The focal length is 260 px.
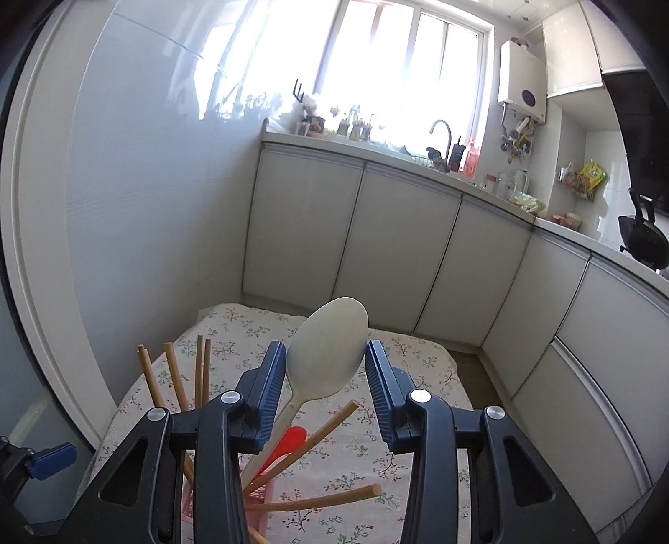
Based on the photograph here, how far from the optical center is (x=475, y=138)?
49.95 inches

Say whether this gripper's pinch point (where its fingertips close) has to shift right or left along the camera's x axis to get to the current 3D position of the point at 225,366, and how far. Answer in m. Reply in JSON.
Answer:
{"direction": "left", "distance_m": 0.183}

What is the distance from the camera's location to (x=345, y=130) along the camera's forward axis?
1.321 meters

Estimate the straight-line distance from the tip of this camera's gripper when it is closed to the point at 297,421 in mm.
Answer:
294

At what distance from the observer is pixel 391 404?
0.249ft

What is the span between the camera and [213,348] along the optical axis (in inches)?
17.60

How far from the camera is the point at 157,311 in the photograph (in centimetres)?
51.9

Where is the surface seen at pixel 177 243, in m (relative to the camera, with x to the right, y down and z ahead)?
(-0.364, -0.096, 0.547)

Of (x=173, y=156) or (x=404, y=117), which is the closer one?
(x=173, y=156)

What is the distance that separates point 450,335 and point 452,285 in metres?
0.269

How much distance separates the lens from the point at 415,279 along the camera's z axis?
40.17 inches

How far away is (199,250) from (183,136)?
0.338 meters

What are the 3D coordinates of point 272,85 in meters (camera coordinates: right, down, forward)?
(-0.203, -0.744, 0.742)

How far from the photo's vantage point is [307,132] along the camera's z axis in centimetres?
111.4

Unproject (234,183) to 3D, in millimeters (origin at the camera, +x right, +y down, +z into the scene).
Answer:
(-305, -327, 765)

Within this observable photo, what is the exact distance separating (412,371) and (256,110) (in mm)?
914

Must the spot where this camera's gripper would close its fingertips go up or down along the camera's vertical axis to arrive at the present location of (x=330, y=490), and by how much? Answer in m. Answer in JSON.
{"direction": "down", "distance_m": 0.237}

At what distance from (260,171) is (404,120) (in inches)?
40.30

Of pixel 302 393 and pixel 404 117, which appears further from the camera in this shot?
pixel 404 117

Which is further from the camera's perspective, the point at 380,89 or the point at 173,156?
the point at 380,89

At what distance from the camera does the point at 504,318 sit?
99.0cm

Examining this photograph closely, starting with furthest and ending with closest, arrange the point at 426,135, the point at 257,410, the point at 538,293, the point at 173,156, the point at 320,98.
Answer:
the point at 320,98 → the point at 426,135 → the point at 538,293 → the point at 173,156 → the point at 257,410

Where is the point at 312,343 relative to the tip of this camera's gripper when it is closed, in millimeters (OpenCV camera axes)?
(-7, -9, -16)

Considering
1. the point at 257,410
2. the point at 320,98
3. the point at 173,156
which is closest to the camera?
the point at 257,410

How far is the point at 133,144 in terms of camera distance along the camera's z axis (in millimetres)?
298

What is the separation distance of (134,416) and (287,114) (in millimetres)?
1262

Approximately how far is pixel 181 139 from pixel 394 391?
1.949ft
